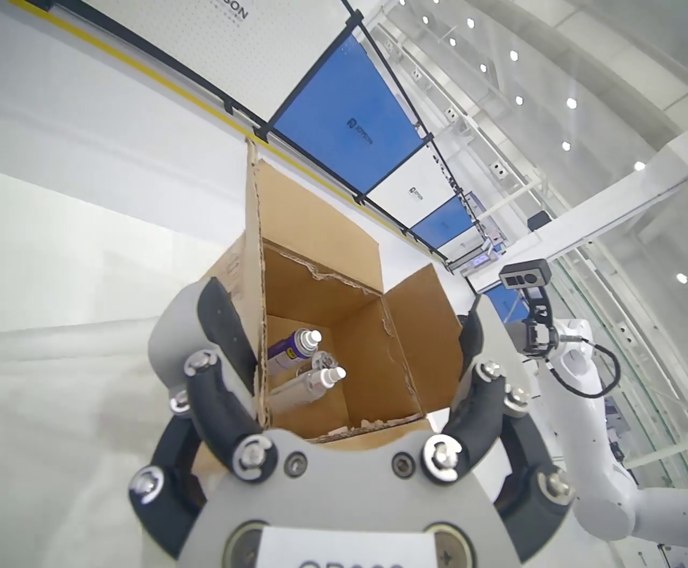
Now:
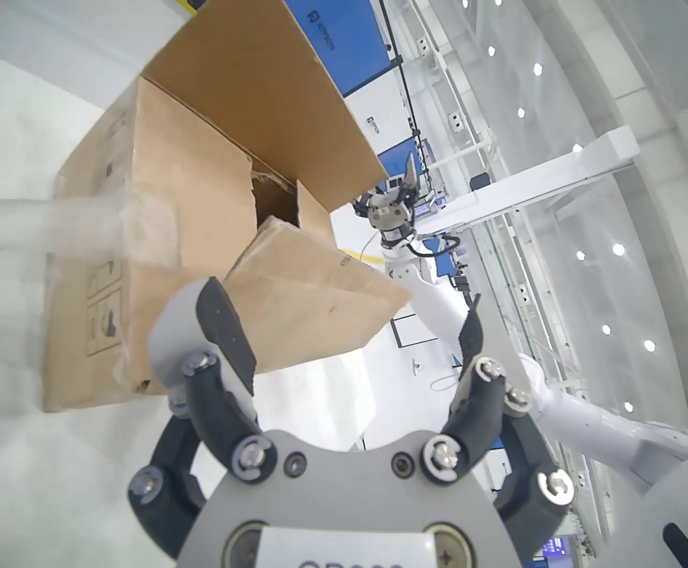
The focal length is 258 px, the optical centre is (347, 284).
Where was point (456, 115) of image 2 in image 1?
[497, 164]
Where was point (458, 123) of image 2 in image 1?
[501, 171]
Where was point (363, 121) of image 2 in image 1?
[405, 193]
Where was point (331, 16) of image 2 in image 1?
[366, 118]
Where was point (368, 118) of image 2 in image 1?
[410, 188]
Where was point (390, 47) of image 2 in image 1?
[419, 125]
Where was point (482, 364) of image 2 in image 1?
on the gripper
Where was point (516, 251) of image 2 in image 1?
[603, 286]
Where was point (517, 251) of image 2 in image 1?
[604, 286]
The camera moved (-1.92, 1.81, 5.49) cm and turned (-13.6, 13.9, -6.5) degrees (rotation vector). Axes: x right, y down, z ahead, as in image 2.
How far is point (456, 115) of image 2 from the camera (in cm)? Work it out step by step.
Match in image 1: (497, 164)
Lens distortion: small
With the camera's turn undone = (497, 164) rotated by (13.6, -13.9, 6.5) degrees = (452, 115)
Shift in x = 452 - 456 = -4 px, too small to triangulate
Depth by eye: about 509.8 cm
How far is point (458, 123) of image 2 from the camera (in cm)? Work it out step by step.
Match in image 1: (501, 171)
Lens distortion: small
With the camera's turn undone = (501, 171) rotated by (13.6, -13.9, 6.5) degrees = (454, 124)
Shift in x = 454 - 458 = -4 px, too small to triangulate
Depth by eye: about 515.4 cm
